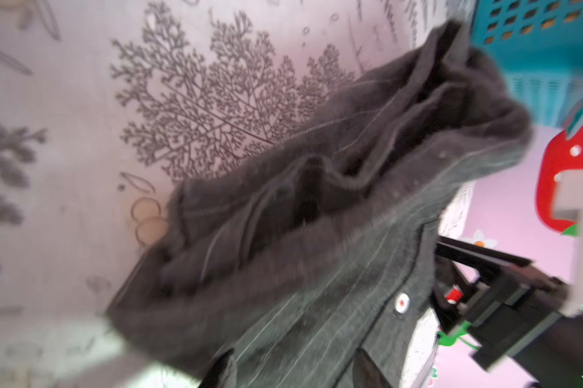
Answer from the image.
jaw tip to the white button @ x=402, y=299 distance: 5.1 inches
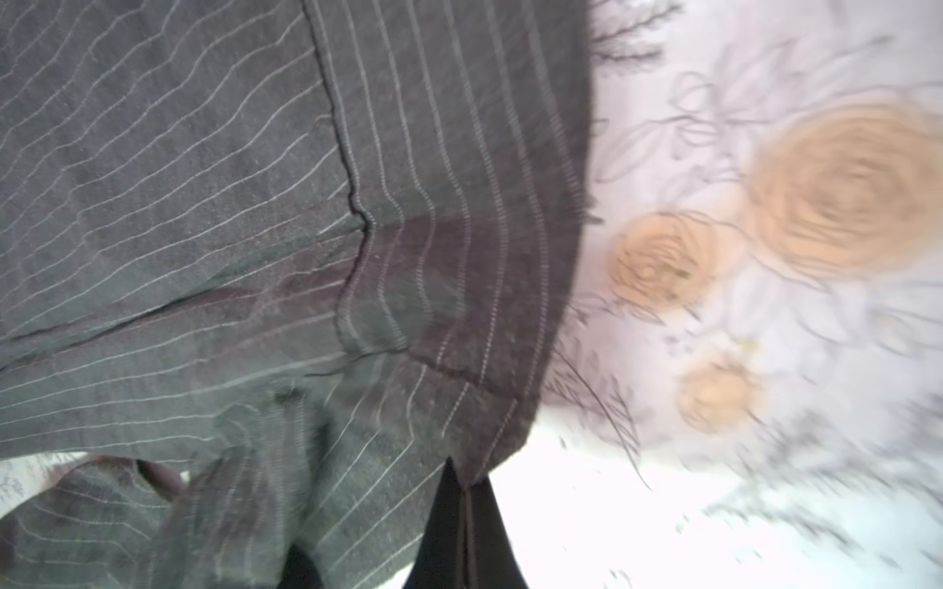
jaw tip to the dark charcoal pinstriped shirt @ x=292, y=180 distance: 4.5 inches
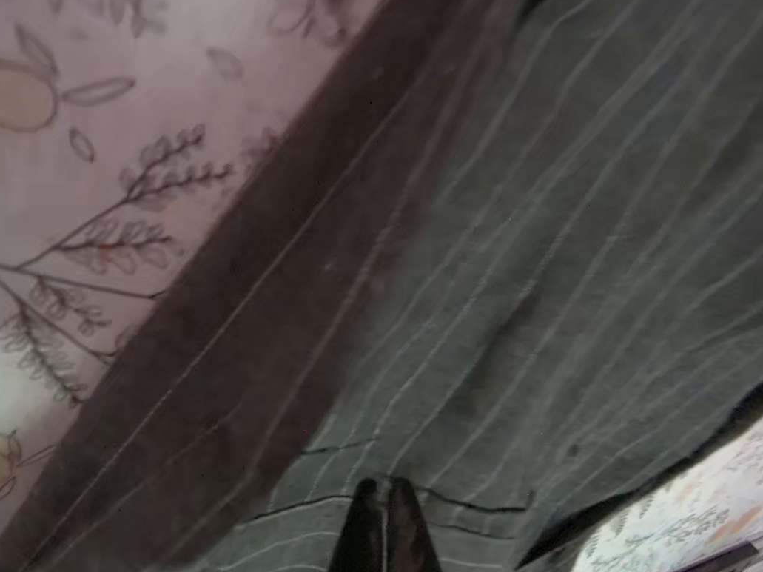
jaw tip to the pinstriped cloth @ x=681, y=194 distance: 3.3 inches
